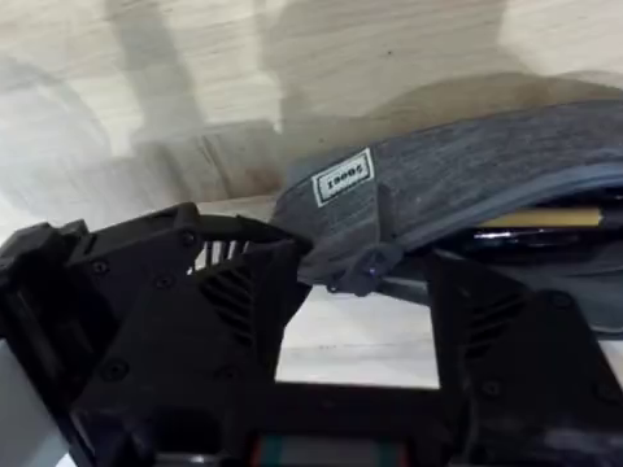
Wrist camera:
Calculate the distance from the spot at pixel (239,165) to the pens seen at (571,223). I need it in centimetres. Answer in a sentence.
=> I'd say 20 cm.
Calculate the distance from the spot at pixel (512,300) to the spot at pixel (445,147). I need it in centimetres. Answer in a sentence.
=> I'd say 10 cm.
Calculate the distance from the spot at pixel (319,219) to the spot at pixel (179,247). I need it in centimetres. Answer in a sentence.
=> I'd say 7 cm.
